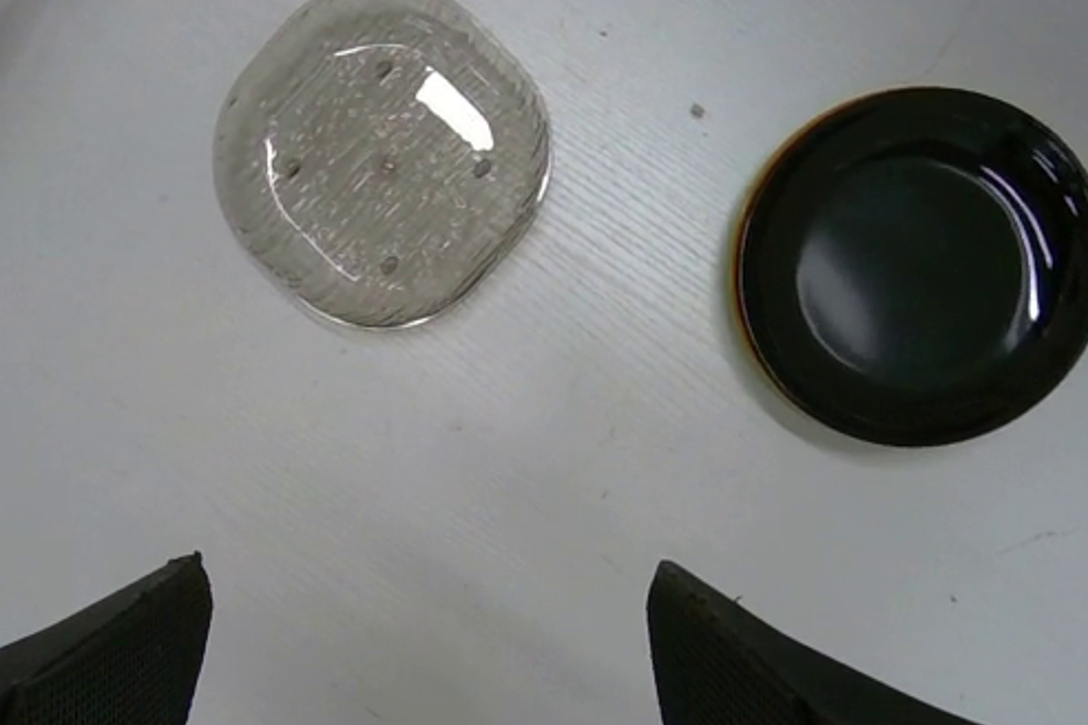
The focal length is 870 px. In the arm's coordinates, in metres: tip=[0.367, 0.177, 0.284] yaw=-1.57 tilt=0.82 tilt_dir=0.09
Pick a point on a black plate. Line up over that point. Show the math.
Black plate: pixel (921, 237)
Going straight down, the gripper lands at: (505, 479)
Error right in the picture: about 0.180 m
Error up in the picture: about 0.108 m
Picture right, in the arm's axes = (cos(yaw), sin(yaw)) = (cos(-1.57), sin(-1.57)) = (0.001, -1.000)
Picture up, in the arm's axes = (-sin(yaw), cos(yaw)) = (1.000, 0.001)
Move = error right * picture right + error up * picture up = 0.180 * (0.001, -1.000) + 0.108 * (1.000, 0.001) = (0.108, -0.180) m
New position = tip + move = (0.367, 0.177) + (0.108, -0.180) = (0.475, -0.003) m
Length of the move = sqrt(0.108^2 + (-0.180)^2) = 0.210 m
Already lined up (within 0.02 m)? 0.210 >= 0.02, so no
